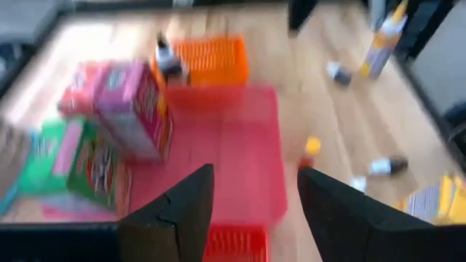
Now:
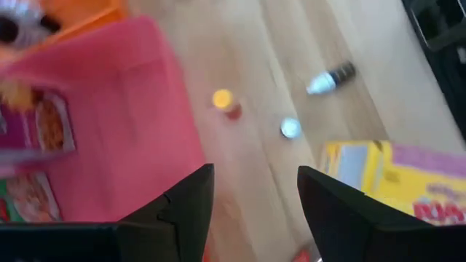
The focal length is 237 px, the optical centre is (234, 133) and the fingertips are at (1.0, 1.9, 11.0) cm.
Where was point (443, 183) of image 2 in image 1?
out of view
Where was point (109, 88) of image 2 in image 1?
[208, 129]
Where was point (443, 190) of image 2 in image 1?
out of view
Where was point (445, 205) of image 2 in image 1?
out of view
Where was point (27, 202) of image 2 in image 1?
[120, 183]
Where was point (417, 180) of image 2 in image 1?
out of view
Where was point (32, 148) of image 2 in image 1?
[154, 140]
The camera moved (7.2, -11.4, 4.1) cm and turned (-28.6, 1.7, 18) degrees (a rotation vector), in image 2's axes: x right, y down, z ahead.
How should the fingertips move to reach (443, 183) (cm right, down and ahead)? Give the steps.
In image 1: out of view, so can't triangulate
Estimated depth ≈ 11.5 cm
Right of the camera ≈ 10.3 cm
Down from the camera ≈ 2.5 cm
From the fingertips = (right, down, depth) - fingertips = (10.3, 2.5, 11.5) - (1.0, 1.9, 11.0) = (9.3, 0.6, 0.5) cm
Would the fingertips close on that exact spot? no
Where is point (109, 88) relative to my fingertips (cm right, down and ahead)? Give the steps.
In image 1: (208, 129)
Lens distortion: small
With the camera's turn undone = (208, 129) rotated by (28.6, -1.7, -18) degrees = (176, 12)
Shift in y = 12 - 88 = -76 px
Pixels from centre = 12 - 133 = -121 px
Depth = (focal length * move down - pixels from centre * move ahead) / shift = (237 * (-11.4) - (-121) * 4.1) / (-76) = (-2701.8 - (-496.1)) / (-76) = -2205.7 / (-76) = 29.0 cm
Right of the camera ≈ -15.6 cm
Down from the camera ≈ -5.5 cm
From the fingertips = (right, down, depth) - fingertips = (-15.6, -5.5, 29.0) - (1.0, 1.9, 11.0) = (-16.6, -7.4, 18.0) cm
Would the fingertips close on that exact spot? no
